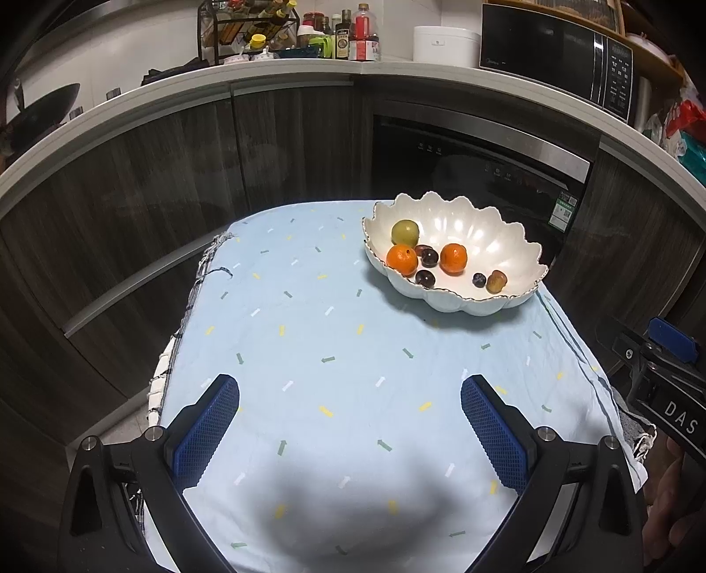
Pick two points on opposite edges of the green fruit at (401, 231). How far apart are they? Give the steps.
True size ≈ 4.4 cm
Edges: (391, 230), (419, 235)
Apparent size = sqrt((419 - 391)^2 + (235 - 230)^2) = 28 px
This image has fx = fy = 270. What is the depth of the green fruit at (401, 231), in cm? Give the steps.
Depth = focal length * true size / apparent size = 270 * 4.4 / 28 = 42.4 cm
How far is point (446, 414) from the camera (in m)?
0.244
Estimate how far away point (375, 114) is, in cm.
64.5
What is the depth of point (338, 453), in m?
0.219
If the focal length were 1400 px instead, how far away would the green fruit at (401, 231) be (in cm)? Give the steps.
Depth = focal length * true size / apparent size = 1400 * 4.4 / 28 = 220.0 cm
